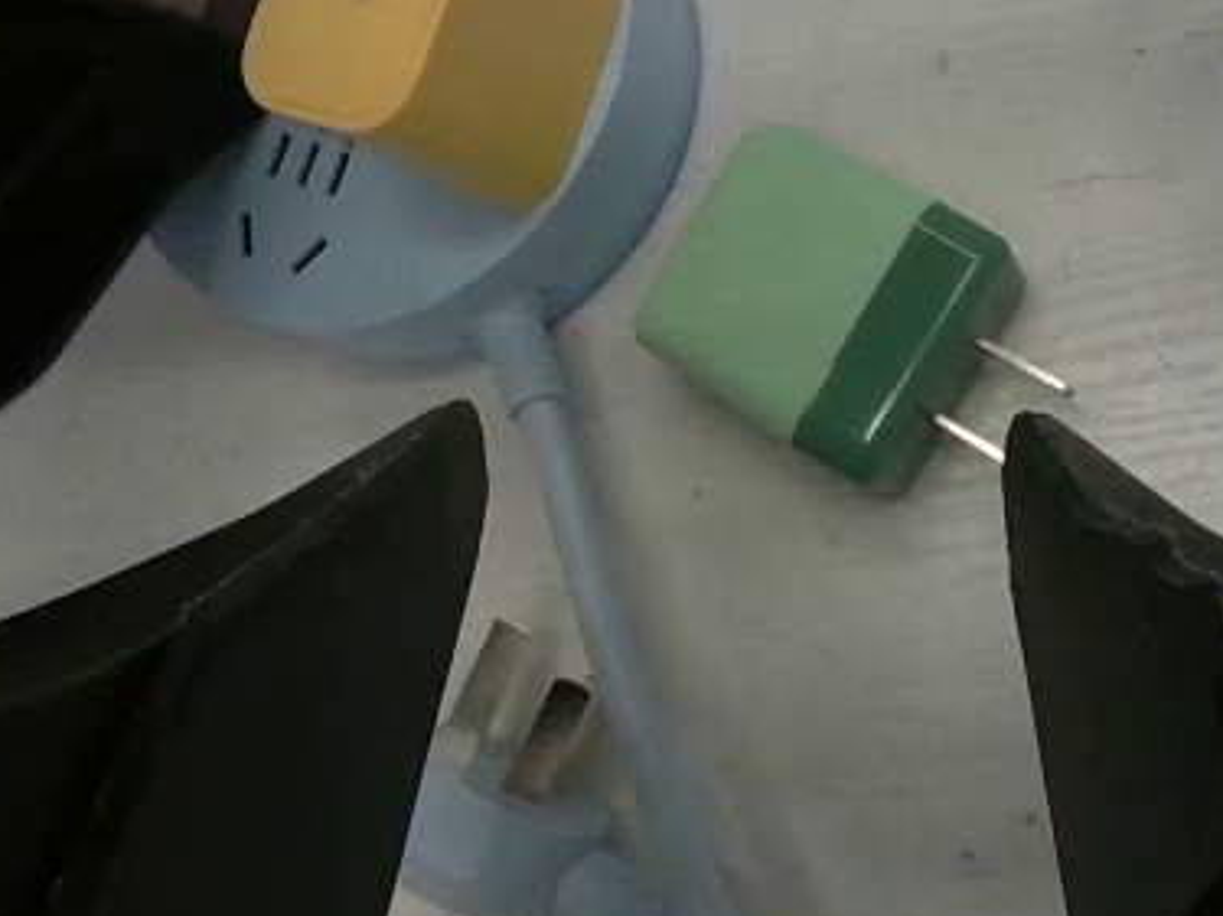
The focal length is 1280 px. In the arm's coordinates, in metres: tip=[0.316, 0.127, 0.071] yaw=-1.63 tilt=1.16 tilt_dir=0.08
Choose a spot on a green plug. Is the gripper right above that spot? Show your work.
Green plug: at (826, 298)
Going straight down, the gripper lands at: (821, 478)
Error right in the image ≈ 0.003 m
Error up in the image ≈ 0.025 m
Image right, in the arm's axes = (cos(yaw), sin(yaw)) = (cos(-1.63), sin(-1.63)) = (-0.059, -0.998)
Image up, in the arm's axes = (-sin(yaw), cos(yaw)) = (0.998, -0.059)
Move = error right × image right + error up × image up = 0.003 × (-0.059, -0.998) + 0.025 × (0.998, -0.059) = (0.025, -0.004) m
New position = tip + move = (0.316, 0.127) + (0.025, -0.004) = (0.341, 0.123) m
Distance to move = √(0.025² + (-0.004)²) = 0.025 m
Lined up (within 0.02 m)? 0.025 ≥ 0.02, so no
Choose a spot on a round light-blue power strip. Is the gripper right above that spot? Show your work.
Round light-blue power strip: at (340, 249)
Going straight down, the gripper lands at: (821, 478)
Error right in the image ≈ -0.076 m
Error up in the image ≈ 0.037 m
Image right, in the arm's axes = (cos(yaw), sin(yaw)) = (cos(-1.63), sin(-1.63)) = (-0.059, -0.998)
Image up, in the arm's axes = (-sin(yaw), cos(yaw)) = (0.998, -0.059)
Move = error right × image right + error up × image up = -0.076 × (-0.059, -0.998) + 0.037 × (0.998, -0.059) = (0.041, 0.074) m
New position = tip + move = (0.316, 0.127) + (0.041, 0.074) = (0.357, 0.201) m
Distance to move = √(0.041² + 0.074²) = 0.085 m
Lined up (within 0.02 m)? 0.085 ≥ 0.02, so no
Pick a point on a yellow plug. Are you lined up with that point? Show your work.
Yellow plug: at (435, 14)
Going straight down, the gripper lands at: (821, 478)
Error right in the image ≈ -0.035 m
Error up in the image ≈ 0.052 m
Image right, in the arm's axes = (cos(yaw), sin(yaw)) = (cos(-1.63), sin(-1.63)) = (-0.059, -0.998)
Image up, in the arm's axes = (-sin(yaw), cos(yaw)) = (0.998, -0.059)
Move = error right × image right + error up × image up = -0.035 × (-0.059, -0.998) + 0.052 × (0.998, -0.059) = (0.054, 0.032) m
New position = tip + move = (0.316, 0.127) + (0.054, 0.032) = (0.370, 0.159) m
Distance to move = √(0.054² + 0.032²) = 0.063 m
Lined up (within 0.02 m)? 0.063 ≥ 0.02, so no
